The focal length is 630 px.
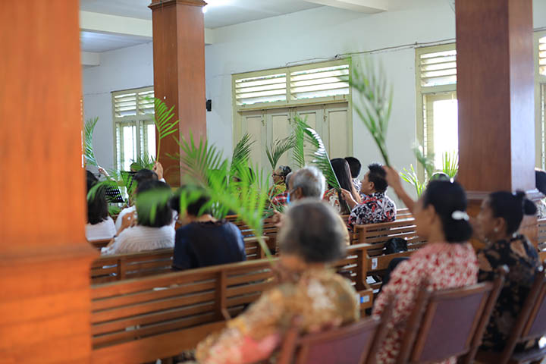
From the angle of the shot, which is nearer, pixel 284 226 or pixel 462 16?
pixel 284 226

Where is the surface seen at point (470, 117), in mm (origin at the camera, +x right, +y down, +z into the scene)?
(1257, -413, 3988)

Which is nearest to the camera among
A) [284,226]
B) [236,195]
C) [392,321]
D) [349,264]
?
[284,226]

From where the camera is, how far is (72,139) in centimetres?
219

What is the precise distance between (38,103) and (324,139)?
7.54 m

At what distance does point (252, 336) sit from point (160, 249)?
1.66m

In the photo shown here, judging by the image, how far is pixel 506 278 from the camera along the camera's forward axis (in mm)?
2801

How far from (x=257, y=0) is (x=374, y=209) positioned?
4923 mm

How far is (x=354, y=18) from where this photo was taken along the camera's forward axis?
888 cm

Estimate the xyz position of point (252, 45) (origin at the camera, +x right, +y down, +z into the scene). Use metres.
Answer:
(-0.34, -2.20, 10.12)

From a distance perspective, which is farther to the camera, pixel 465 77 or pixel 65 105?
pixel 465 77

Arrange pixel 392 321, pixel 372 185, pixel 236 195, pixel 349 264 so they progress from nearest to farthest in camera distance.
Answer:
pixel 392 321 < pixel 236 195 < pixel 349 264 < pixel 372 185

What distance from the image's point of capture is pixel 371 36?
872 cm

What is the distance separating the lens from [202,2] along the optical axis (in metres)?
6.09

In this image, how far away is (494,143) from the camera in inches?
154

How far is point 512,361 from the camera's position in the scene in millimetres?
2789

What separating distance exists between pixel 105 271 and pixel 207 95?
776 cm

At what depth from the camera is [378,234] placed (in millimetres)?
4645

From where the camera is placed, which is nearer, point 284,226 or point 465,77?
point 284,226

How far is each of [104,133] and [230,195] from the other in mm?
10515

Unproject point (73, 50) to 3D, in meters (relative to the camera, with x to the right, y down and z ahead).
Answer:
(-0.70, -0.46, 2.20)

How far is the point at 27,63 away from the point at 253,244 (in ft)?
6.97

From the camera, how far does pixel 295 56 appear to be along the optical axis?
954 centimetres
